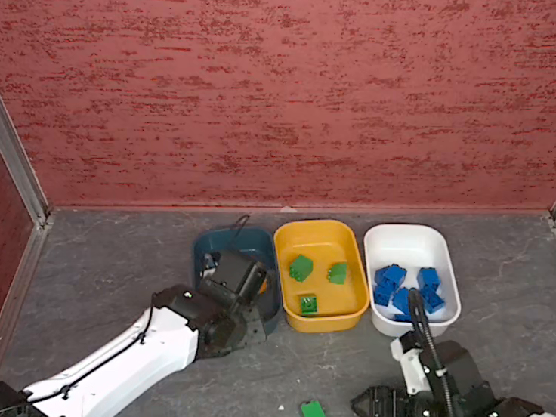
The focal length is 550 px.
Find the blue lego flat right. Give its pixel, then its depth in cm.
(383, 288), 106.6 cm
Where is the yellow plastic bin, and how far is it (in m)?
(322, 262), 1.133 m
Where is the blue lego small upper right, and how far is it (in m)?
(428, 278), 1.089 m
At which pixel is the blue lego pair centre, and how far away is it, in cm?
(387, 280), 104.9 cm
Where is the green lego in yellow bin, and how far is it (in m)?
(301, 267), 1.117 m
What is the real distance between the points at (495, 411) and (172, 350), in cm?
39.0
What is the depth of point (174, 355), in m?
0.58
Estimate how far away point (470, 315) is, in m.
1.06
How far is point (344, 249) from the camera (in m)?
1.14
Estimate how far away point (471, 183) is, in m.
1.21
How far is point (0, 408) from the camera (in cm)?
45.5
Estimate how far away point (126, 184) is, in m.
1.24
